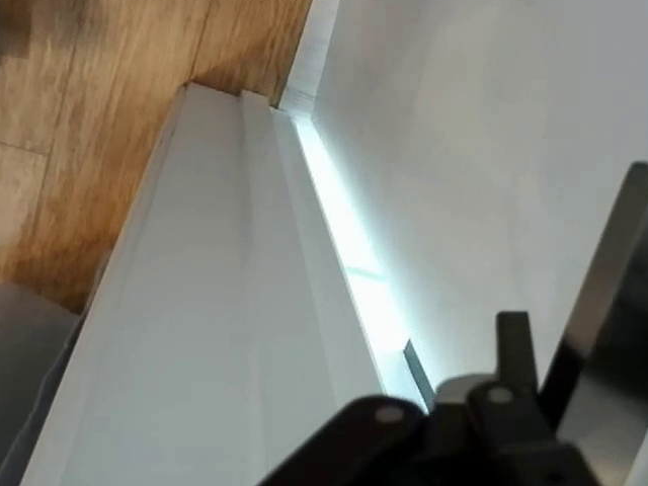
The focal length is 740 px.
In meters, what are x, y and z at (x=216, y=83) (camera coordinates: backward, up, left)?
(-1.076, 0.218, 0.143)

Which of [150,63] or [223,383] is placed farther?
[150,63]

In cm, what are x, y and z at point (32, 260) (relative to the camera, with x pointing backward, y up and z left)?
(-115.6, -2.8, 40.8)

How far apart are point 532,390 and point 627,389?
28 millimetres

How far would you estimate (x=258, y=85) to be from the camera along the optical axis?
3.551ft

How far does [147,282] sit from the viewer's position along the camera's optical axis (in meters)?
0.424

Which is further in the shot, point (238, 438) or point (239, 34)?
point (239, 34)

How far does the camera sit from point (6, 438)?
77.8cm

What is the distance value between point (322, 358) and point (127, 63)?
0.781 m

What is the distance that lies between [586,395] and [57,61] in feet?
3.372

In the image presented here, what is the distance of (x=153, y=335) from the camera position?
36.9 cm

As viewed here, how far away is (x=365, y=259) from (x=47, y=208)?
2.201ft

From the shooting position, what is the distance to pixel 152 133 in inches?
43.15

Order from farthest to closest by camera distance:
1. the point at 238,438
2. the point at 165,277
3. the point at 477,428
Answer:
the point at 165,277 → the point at 238,438 → the point at 477,428

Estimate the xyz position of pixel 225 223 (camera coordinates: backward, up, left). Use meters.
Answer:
(-0.541, 0.013, 0.067)

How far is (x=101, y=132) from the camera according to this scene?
3.576ft

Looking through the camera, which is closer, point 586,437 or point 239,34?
point 586,437

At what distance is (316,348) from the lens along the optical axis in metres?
0.391

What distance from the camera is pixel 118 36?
1.047 m

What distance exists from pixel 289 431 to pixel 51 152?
882 mm

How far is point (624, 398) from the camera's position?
5.51 inches

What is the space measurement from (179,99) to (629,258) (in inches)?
35.38

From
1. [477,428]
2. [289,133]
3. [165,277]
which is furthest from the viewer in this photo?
[289,133]
